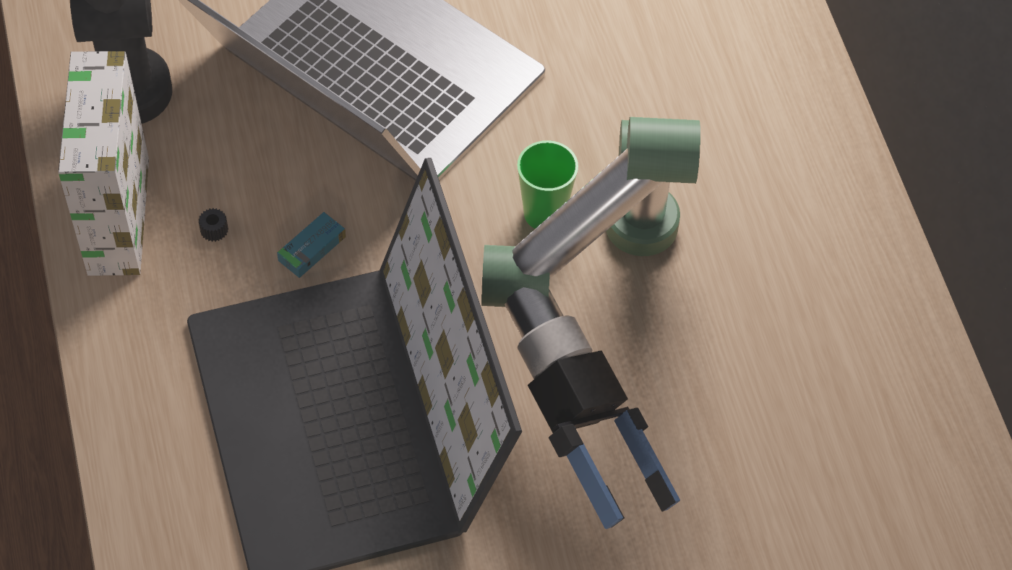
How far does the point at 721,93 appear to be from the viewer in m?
2.63

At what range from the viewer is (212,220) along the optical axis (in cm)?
250.8

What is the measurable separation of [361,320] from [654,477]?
411 mm

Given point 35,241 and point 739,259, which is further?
point 35,241

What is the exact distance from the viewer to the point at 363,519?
2.31m

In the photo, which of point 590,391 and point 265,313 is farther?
point 265,313

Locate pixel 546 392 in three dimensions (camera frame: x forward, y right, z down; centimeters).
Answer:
(224.1, 4.3, 11.5)

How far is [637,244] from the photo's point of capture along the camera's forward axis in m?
2.48

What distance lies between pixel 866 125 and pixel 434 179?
0.62 meters

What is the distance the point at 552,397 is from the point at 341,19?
68.2cm

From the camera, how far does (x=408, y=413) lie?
2.38m

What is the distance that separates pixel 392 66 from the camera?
103.60 inches

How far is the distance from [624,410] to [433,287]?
251 millimetres

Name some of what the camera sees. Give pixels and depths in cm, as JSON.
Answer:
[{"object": "gear", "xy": [213, 224], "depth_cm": 251.6}, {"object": "cup", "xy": [546, 179], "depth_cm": 251.6}]

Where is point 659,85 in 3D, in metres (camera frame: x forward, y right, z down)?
(2.639, 0.194, -0.251)

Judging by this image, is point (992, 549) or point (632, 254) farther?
point (632, 254)

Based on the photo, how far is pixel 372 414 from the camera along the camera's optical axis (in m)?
2.37

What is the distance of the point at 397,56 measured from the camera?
103.87 inches
